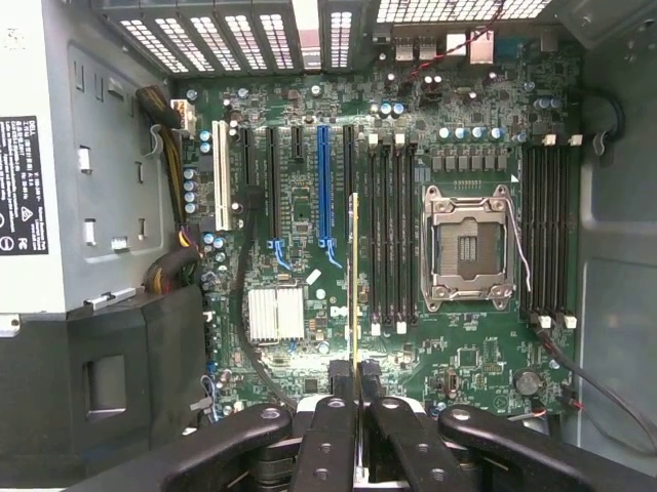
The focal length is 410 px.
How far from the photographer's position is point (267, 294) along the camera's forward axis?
332 mm

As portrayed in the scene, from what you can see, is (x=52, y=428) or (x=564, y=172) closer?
(x=52, y=428)

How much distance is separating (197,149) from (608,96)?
1.027 feet

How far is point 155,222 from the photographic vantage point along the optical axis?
0.296 metres

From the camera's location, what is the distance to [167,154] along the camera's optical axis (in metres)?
0.310

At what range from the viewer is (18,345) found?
0.191 meters

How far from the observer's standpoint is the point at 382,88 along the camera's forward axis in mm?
323

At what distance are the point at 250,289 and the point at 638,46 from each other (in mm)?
323

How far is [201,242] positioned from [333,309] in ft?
0.396

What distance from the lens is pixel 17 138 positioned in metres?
0.186

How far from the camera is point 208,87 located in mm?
325

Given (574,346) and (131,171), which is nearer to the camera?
(131,171)

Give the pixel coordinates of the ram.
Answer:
(355, 278)

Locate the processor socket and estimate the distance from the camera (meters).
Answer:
(467,251), 0.329 meters

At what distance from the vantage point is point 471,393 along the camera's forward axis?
0.342 m

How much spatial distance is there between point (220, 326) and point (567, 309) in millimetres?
288

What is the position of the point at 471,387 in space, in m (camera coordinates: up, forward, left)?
(-0.116, 0.341, -0.122)

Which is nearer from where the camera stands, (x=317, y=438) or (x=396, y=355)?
(x=317, y=438)

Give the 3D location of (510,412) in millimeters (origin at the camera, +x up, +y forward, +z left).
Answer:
(-138, 342, -156)
